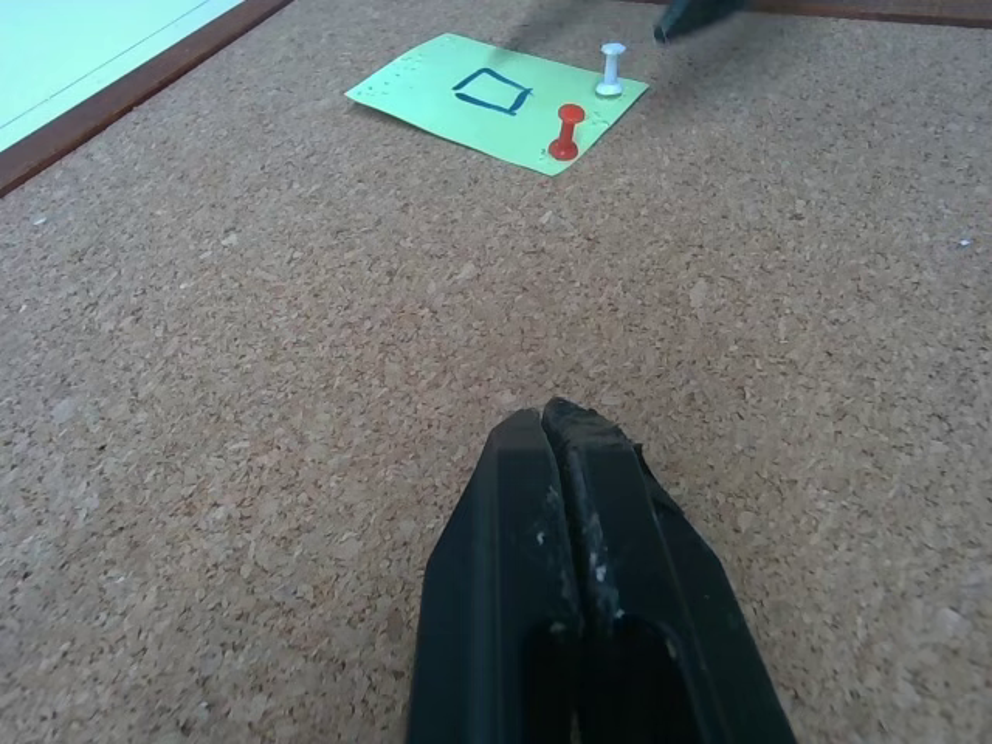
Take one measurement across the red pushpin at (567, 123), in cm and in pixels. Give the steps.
Physical size ≈ 1.4 cm
Edge pixels: (561, 160), (571, 103)
Apparent size = sqrt((571 - 561)^2 + (160 - 103)^2) = 58 px
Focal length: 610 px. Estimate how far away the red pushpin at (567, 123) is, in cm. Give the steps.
Depth = focal length * physical size / apparent size = 610 * 1.4 / 58 = 14.7 cm
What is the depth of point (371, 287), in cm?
13.4
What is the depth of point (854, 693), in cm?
7.8
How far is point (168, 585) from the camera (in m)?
0.10
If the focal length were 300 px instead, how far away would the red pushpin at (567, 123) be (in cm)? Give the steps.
Depth = focal length * physical size / apparent size = 300 * 1.4 / 58 = 7.2 cm
